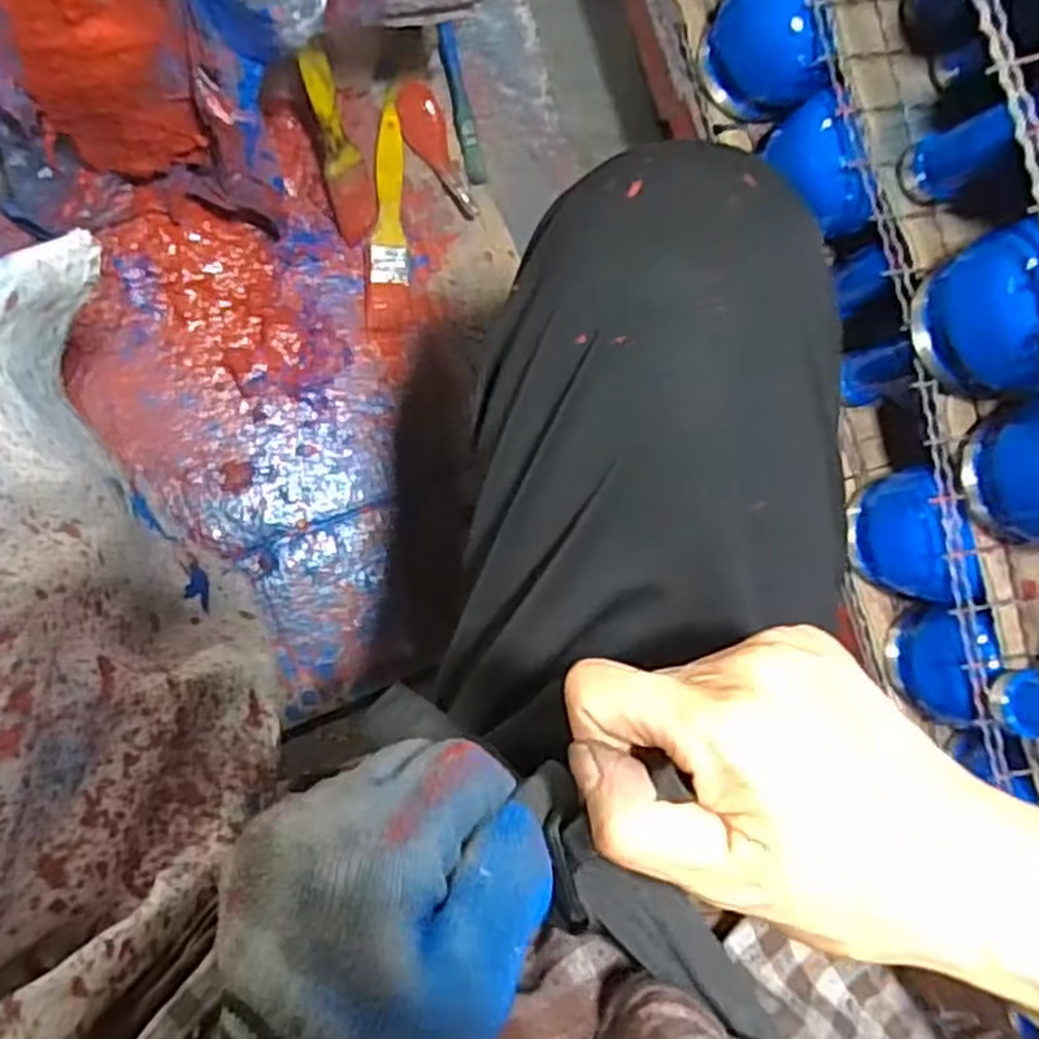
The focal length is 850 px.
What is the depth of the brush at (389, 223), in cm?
69.0
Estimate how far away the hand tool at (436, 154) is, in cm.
69.8
